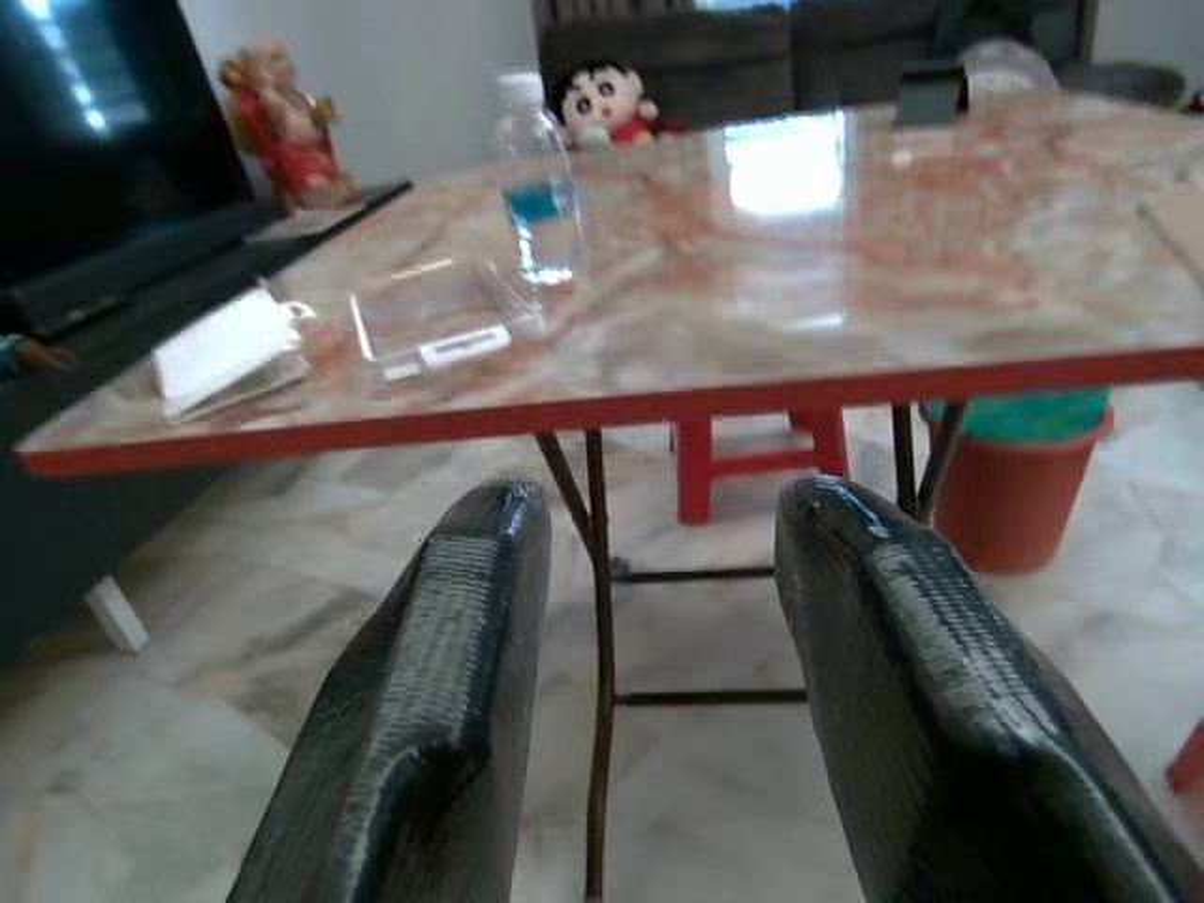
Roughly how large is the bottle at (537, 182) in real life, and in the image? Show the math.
True span ≈ 13.9 cm
Opposite edges: (514, 71), (558, 283)
Apparent span = sqrt((558 - 514)^2 + (283 - 71)^2) = 217 px
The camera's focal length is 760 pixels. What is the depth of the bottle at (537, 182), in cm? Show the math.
Distance from the camera = focal length * true span / apparent span = 760 * 13.9 / 217 = 48.7 cm
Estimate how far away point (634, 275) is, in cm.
52.6
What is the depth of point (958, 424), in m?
0.707
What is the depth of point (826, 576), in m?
0.081
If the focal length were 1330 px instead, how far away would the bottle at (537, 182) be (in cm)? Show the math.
Distance from the camera = focal length * true span / apparent span = 1330 * 13.9 / 217 = 85.2 cm
